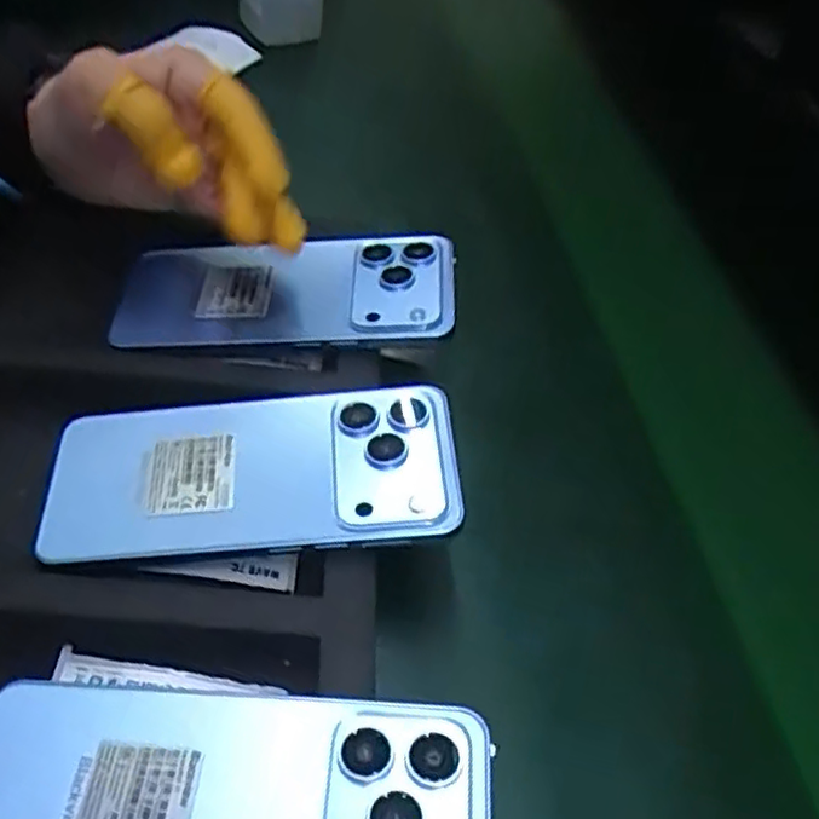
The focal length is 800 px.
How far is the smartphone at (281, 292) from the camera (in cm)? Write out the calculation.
Opposite edges: (118, 303), (455, 292)
True size parallel to the image plane: about 16.2 cm
Apparent size = sqrt((455 - 118)^2 + (303 - 292)^2) = 337 px
Depth = focal length * true size / apparent size = 800 * 16.2 / 337 = 38.5 cm
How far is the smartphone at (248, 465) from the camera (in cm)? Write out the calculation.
Opposite edges: (45, 496), (456, 459)
True size parallel to the image plane: about 16.4 cm
Apparent size = sqrt((456 - 45)^2 + (496 - 459)^2) = 413 px
Depth = focal length * true size / apparent size = 800 * 16.4 / 413 = 31.8 cm
